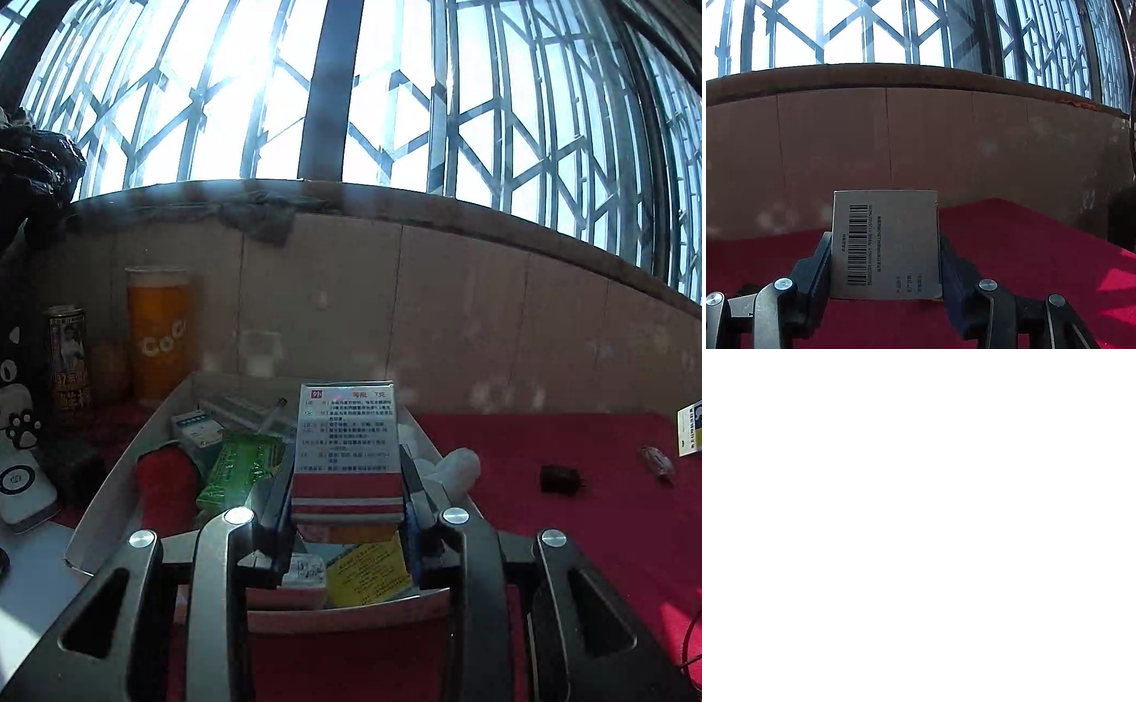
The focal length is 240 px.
Camera-to-red cloth at (1024,246) range?
Answer:
33.2 centimetres
What's the range from the camera to the grey barcode box at (887,243)?
Answer:
9.7 centimetres
Camera-to-spot at (969,124) range?
Answer:
51.1 centimetres
The spot at (760,175) is how far from the camera?
Answer:
34.6 centimetres
Estimate how far from the lens the spot at (1079,283) is.
Answer:
23.0 centimetres
distance camera the spot at (1042,283)
Answer:
24.5 centimetres
please estimate depth for the spot at (714,16)
Answer:
35.3 centimetres
